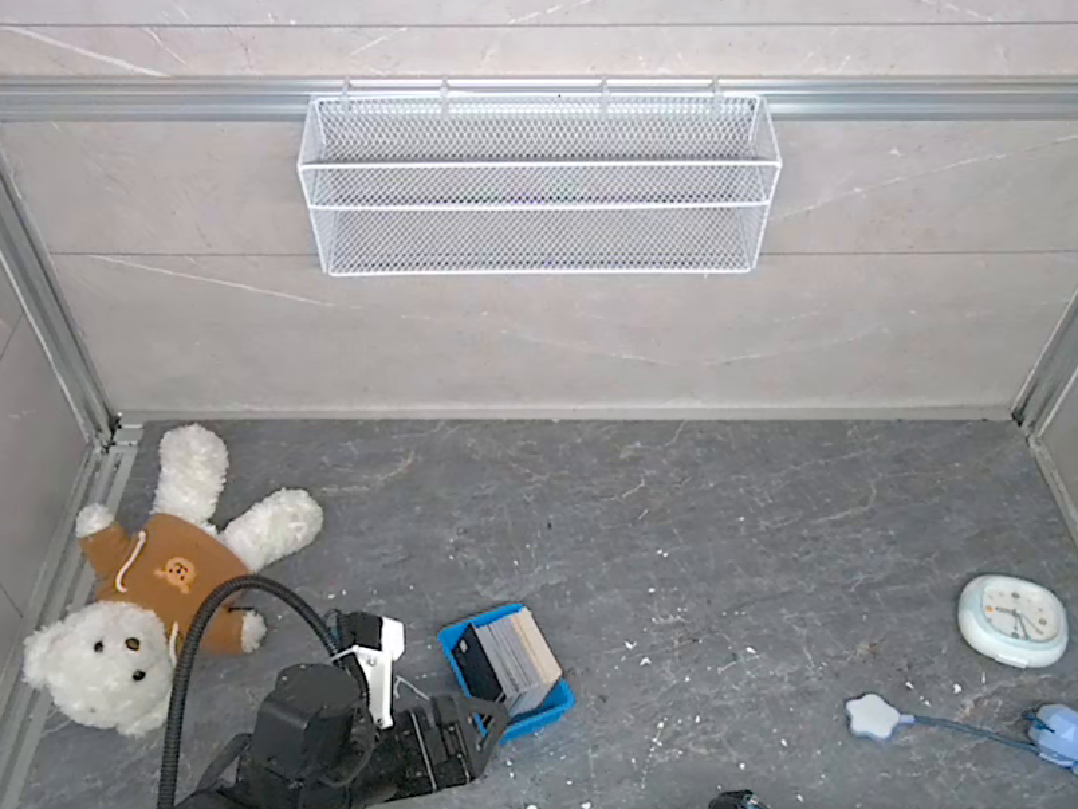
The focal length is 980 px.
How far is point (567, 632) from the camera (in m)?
1.034
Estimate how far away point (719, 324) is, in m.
1.166
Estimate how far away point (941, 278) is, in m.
1.106
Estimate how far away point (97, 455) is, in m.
1.264
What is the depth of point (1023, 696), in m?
0.988
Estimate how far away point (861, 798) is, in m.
0.921
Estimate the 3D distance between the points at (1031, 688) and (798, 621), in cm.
23.8
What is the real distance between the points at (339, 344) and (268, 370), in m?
0.107
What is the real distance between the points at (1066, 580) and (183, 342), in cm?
105.4
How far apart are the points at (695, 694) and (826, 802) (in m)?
0.158
